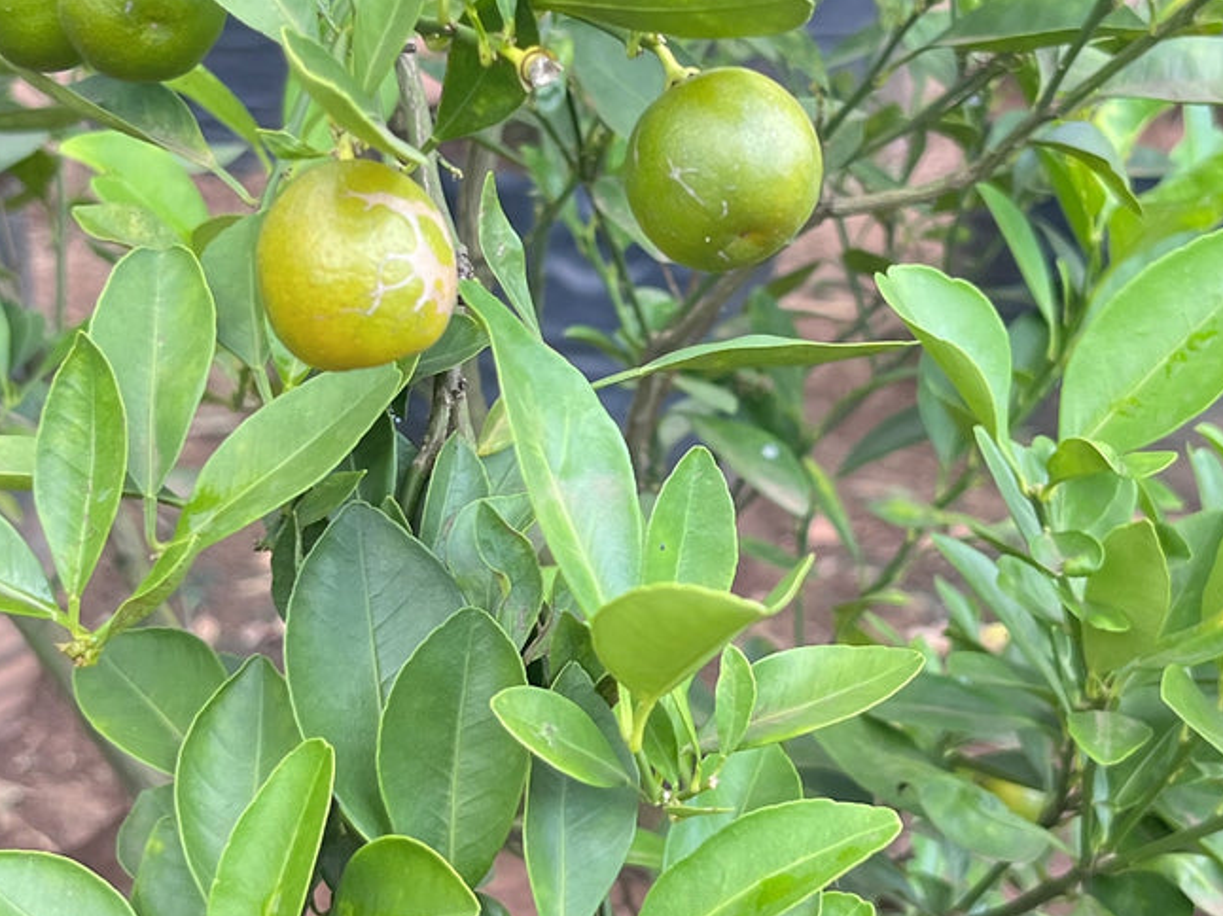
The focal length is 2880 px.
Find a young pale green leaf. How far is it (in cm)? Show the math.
Position in the image: (567, 460)
Opposite edges: (474, 282), (620, 591)
Span in the image = sqrt((620 - 474)^2 + (591 - 282)^2) = 342 px
True span ≈ 6.4 cm
Depth = focal length * true span / span in the image = 2880 * 6.4 / 342 = 53.9 cm
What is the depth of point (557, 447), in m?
0.540
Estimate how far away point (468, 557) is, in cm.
59.8
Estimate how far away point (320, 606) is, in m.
0.572
